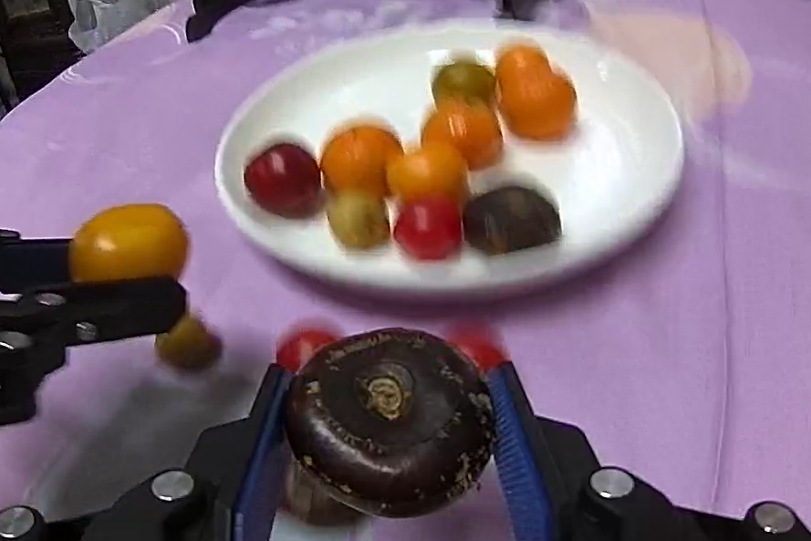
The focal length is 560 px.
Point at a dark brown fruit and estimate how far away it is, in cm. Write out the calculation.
Location: (389, 416)
Edges: (290, 445), (491, 403)
Size in the image = √((491 - 290)² + (445 - 403)²) = 205 px
True size ≈ 4.1 cm
Distance from the camera = focal length · true size / size in the image = 560 · 4.1 / 205 = 11.2 cm
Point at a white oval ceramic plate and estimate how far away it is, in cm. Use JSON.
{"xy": [612, 178], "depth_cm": 28.1}
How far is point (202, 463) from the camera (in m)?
0.086
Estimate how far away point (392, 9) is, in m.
0.493
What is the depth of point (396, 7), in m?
0.495
